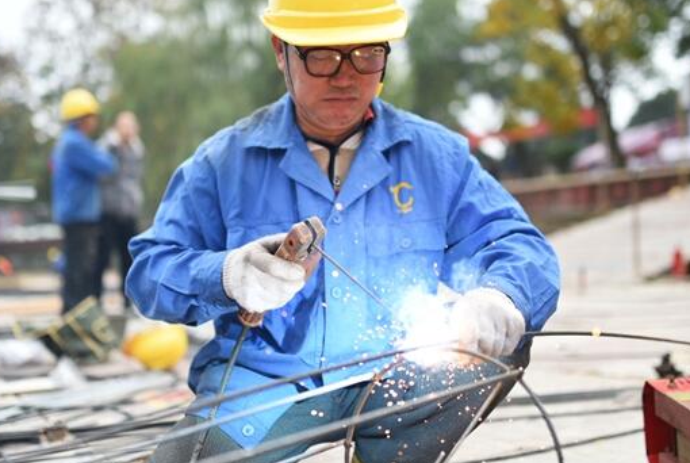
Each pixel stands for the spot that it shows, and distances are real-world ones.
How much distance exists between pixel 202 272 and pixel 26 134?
1168 inches

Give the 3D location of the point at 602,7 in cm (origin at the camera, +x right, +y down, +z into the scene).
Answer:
(654, -569, 2294)

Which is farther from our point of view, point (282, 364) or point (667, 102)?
point (667, 102)

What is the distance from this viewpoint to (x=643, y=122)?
60827mm

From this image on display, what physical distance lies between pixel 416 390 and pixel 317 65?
2.91 feet

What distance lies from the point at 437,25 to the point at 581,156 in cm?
1016

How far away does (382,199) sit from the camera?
250 centimetres

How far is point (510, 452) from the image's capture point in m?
3.16

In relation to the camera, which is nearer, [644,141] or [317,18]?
[317,18]

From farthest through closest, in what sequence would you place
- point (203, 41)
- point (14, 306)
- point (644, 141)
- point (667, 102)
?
point (667, 102) > point (644, 141) > point (203, 41) > point (14, 306)

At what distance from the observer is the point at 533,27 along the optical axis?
1040 inches

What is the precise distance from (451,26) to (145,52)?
23.7 m

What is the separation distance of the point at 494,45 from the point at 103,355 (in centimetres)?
4381

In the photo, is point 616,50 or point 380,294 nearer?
point 380,294

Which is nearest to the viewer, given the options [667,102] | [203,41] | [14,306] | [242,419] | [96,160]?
[242,419]

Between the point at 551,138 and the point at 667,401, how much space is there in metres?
46.0

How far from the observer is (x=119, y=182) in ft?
25.9

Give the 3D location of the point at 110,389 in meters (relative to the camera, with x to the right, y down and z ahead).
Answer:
(-1.22, 0.82, 4.71)

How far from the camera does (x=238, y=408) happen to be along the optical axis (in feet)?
7.62

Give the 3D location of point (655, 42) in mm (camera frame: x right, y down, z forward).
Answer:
(9587, -5832, 27975)

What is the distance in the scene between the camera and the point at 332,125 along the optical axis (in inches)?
97.8

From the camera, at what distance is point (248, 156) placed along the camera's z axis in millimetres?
2501

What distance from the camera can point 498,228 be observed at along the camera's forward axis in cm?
248
